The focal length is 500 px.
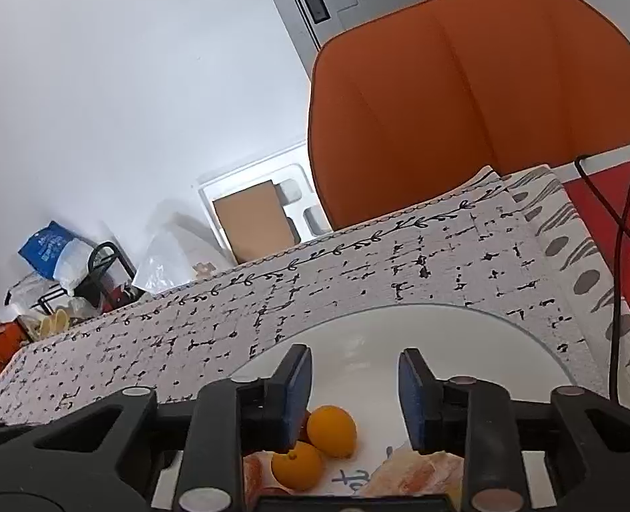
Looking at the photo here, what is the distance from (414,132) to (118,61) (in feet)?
4.50

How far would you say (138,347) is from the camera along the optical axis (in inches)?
17.34

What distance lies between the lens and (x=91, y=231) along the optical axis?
6.410 feet

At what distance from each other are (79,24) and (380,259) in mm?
1680

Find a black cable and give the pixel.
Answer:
(622, 225)

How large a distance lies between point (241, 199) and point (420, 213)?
4.477 feet

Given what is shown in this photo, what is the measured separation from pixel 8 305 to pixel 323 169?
1.91 meters

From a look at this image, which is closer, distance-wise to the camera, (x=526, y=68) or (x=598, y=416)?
(x=598, y=416)

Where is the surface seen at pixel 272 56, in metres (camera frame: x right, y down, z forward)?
(-0.145, -0.645, 1.528)

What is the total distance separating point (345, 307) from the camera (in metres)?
0.34

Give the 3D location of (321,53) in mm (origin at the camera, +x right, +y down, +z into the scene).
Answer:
(6, -277, 646)

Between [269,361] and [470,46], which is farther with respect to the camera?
[470,46]

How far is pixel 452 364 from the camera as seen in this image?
8.94 inches

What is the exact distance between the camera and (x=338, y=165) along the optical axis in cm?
60.9

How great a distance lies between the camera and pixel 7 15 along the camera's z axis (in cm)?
150.9

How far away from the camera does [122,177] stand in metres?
1.81

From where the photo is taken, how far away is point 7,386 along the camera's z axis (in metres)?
0.50

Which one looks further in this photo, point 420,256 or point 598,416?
point 420,256
